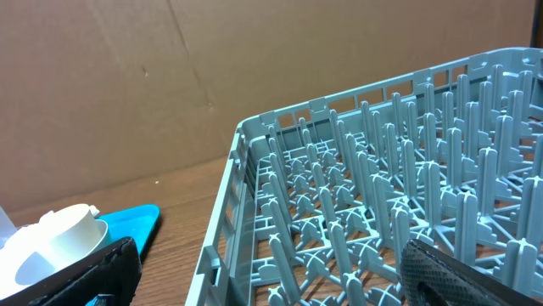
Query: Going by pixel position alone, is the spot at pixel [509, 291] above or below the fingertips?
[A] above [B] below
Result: B
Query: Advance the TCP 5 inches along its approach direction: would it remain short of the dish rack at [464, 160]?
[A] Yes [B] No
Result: A
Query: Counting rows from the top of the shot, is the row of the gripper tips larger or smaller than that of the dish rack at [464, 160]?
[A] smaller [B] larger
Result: B
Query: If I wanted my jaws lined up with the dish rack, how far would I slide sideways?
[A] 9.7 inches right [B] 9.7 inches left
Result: A
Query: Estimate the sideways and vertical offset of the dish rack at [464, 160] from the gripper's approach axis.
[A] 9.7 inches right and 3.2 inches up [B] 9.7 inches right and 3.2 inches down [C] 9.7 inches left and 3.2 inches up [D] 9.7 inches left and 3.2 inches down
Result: B
